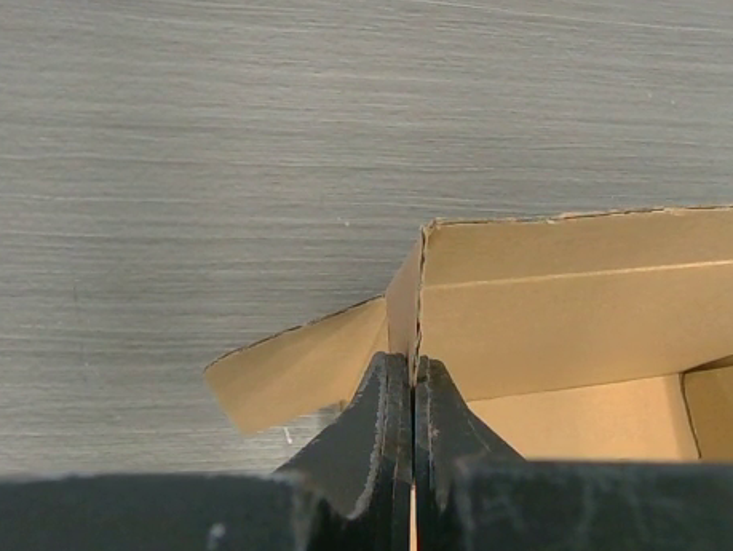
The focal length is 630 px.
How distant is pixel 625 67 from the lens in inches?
19.56

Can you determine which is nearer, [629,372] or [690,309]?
[690,309]

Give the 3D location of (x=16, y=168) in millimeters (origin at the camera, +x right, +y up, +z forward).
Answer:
(-220, 67, 417)

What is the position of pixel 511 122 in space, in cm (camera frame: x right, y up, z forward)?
(11.0, 11.6, 47.0)

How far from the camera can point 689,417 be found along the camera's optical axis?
0.424 metres

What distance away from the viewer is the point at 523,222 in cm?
14.6

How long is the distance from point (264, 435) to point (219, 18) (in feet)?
0.964

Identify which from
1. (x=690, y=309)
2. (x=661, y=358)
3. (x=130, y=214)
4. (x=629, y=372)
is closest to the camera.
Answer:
(x=690, y=309)

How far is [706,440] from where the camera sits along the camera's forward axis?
1.340 feet

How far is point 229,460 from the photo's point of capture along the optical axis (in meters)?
0.384

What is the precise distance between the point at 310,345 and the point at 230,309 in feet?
0.599

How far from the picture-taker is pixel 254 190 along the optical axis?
17.00 inches

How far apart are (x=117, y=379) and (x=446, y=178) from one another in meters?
0.253

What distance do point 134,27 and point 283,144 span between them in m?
0.131

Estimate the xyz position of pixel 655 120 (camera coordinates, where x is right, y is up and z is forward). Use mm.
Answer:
(233, 125, 487)

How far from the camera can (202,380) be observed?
15.55 inches

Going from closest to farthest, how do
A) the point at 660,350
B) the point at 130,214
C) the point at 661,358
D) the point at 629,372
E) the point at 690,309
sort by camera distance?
the point at 690,309 < the point at 660,350 < the point at 661,358 < the point at 629,372 < the point at 130,214

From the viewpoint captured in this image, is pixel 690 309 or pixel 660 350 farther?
pixel 660 350

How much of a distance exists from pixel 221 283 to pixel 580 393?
0.827 feet

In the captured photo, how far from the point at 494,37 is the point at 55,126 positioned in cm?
32.0

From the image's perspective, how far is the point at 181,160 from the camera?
431 millimetres

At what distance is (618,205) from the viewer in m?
0.463

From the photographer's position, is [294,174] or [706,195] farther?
[706,195]
